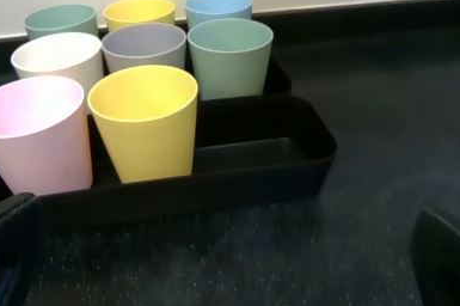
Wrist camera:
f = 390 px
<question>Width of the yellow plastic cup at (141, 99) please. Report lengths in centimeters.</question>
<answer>It's about 6 centimeters across.</answer>
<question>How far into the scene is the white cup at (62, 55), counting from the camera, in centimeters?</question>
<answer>Roughly 35 centimeters from the viewpoint.</answer>
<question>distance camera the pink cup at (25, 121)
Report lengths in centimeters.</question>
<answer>Its depth is about 28 centimeters.</answer>
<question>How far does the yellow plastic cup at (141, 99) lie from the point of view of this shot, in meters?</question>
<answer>0.30 meters.</answer>
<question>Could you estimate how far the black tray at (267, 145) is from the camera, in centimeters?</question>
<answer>Depth: 34 centimeters.</answer>
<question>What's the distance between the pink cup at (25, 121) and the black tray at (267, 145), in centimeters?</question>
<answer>Just about 19 centimeters.</answer>
